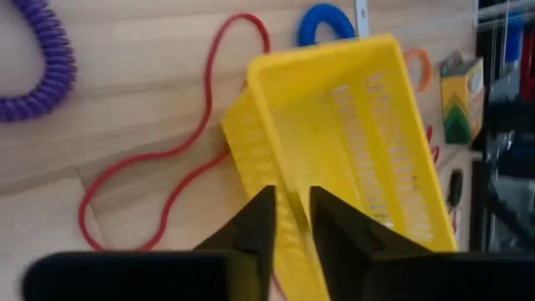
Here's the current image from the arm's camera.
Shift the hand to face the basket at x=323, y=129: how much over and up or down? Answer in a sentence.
Move 2.7 cm to the right and 0.7 cm up to align with the basket.
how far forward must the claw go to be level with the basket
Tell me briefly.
About 8.5 cm, forward only.
